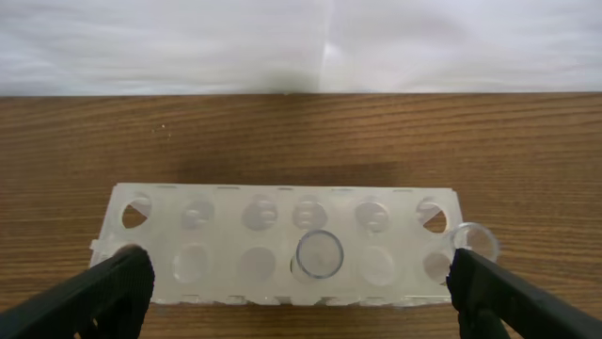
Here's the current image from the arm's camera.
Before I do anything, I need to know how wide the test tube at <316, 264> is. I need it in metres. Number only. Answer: 0.022
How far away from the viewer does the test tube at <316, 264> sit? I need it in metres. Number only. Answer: 0.146
